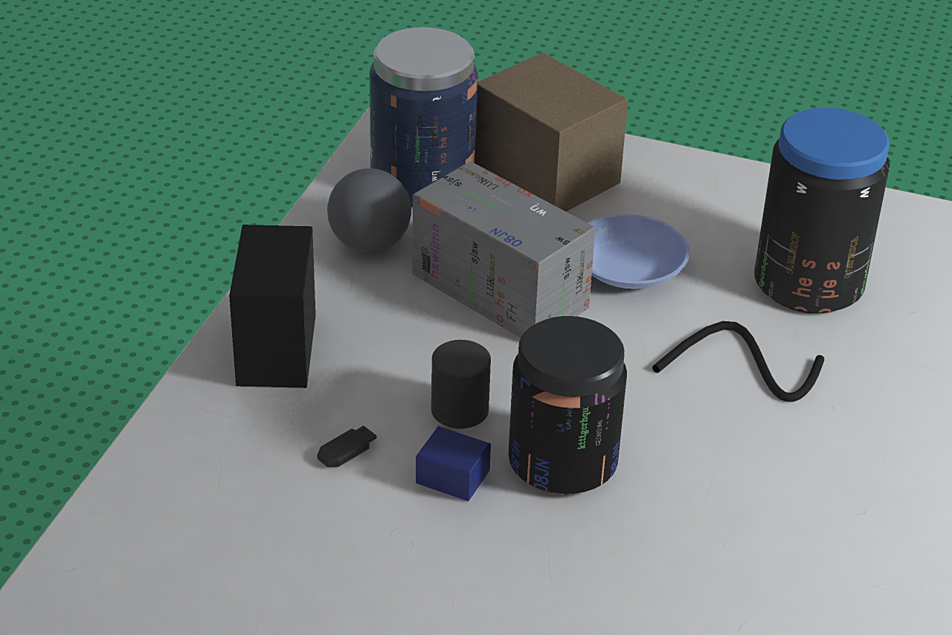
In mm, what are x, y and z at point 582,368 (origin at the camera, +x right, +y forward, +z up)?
(69, 1167, -33)

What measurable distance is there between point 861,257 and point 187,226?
175.0cm

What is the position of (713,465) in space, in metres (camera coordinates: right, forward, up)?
(0.165, 1.250, -0.103)

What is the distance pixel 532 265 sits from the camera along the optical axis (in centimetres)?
130.5

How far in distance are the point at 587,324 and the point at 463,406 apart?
11.5cm

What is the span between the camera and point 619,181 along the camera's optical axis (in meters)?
1.519

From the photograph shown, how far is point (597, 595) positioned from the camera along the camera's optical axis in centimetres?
115.0

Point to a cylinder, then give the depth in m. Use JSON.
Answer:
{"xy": [460, 384], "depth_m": 1.245}

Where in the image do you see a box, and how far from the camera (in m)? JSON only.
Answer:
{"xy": [273, 305], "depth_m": 1.255}

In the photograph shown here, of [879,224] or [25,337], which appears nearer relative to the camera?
[879,224]

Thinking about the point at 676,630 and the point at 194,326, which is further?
the point at 194,326

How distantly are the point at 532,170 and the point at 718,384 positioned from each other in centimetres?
26.4

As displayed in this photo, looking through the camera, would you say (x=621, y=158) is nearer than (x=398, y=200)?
No

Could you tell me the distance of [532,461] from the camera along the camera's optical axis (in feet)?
3.959

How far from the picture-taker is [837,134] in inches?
52.38

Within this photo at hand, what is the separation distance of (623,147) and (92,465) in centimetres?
122.9

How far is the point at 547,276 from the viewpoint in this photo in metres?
1.316

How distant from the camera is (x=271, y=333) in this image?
4.167ft

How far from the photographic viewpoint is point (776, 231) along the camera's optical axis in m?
1.357
